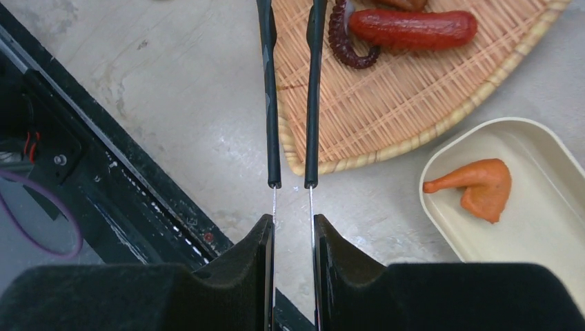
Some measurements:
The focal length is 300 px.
> Work out which of the surface at <236, 78> and the surface at <86, 75> is closer to the camera.
Options: the surface at <86, 75> | the surface at <236, 78>
the surface at <236, 78>
> Checking: how far is the surface at <438, 130> from my camera right now?
Options: 9.4 inches | 14.8 inches
9.4 inches
> How much is the distance from the surface at <236, 78> to the surface at <33, 95>?
Options: 10.6 inches | 6.4 inches
10.6 inches
> The surface at <116, 174>: more than 8 inches from the lens or not?
Options: No | Yes
Yes
> Depth reading at the surface at <156, 152>?
Options: 9.5 inches | 13.5 inches
13.5 inches
> Would you say the surface at <327, 281> lies more than 5 inches from where the camera is?
Options: Yes | No
No
